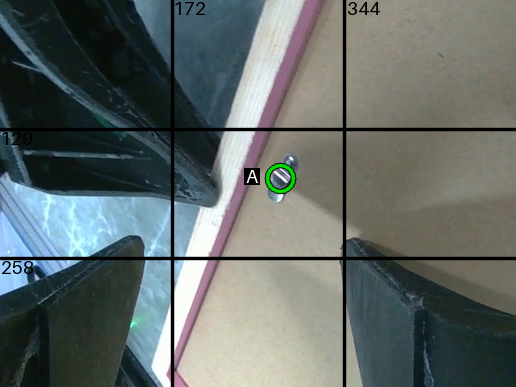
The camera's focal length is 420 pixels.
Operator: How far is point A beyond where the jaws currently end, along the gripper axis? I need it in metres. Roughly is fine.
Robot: Approx. 0.03 metres.
